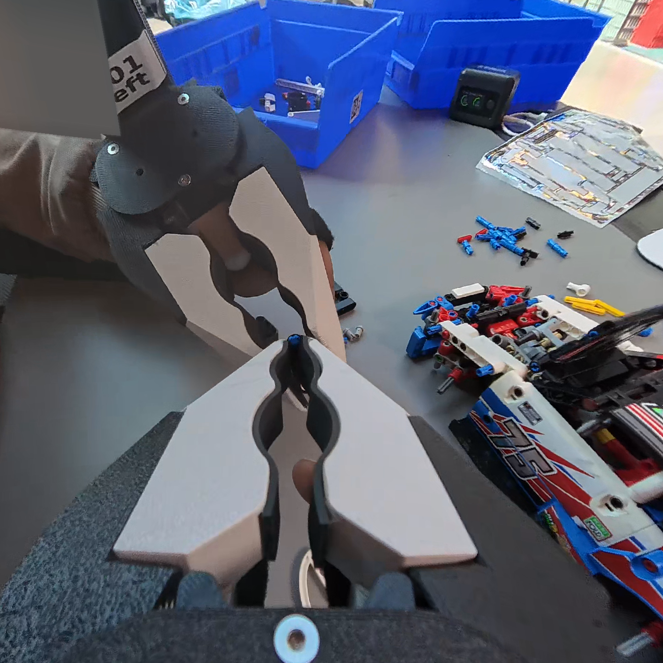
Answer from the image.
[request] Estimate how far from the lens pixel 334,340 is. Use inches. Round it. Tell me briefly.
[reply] From the viewpoint of this photo, pixel 334,340 is 6 inches away.
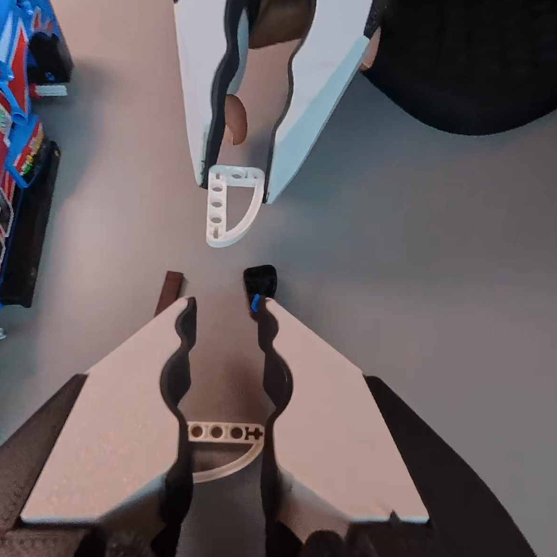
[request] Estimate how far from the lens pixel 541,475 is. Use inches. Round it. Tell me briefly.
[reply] From the viewpoint of this photo, pixel 541,475 is 6 inches away.
